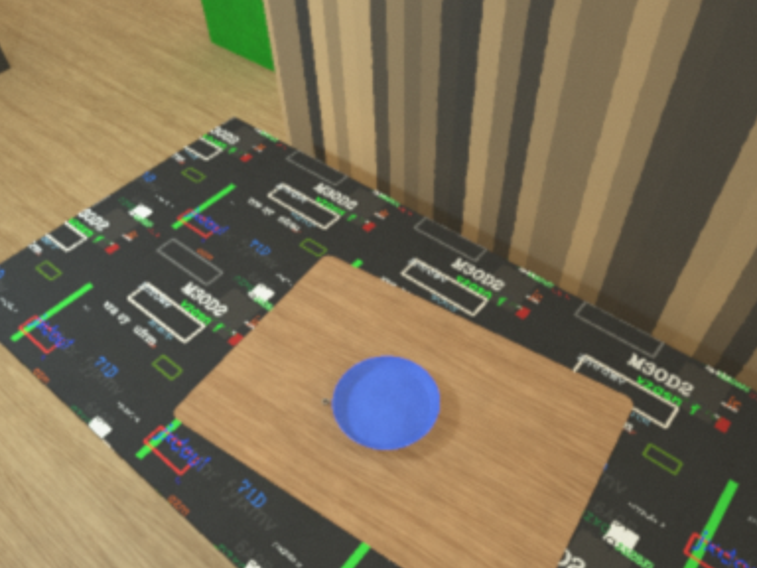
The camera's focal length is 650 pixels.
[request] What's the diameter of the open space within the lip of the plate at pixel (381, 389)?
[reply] 6.1 in
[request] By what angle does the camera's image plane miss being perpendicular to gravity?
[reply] 41 degrees
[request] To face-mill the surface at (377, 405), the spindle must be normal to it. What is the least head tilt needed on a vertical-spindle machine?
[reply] 0 degrees
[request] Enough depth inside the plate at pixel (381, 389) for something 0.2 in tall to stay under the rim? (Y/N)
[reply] Y
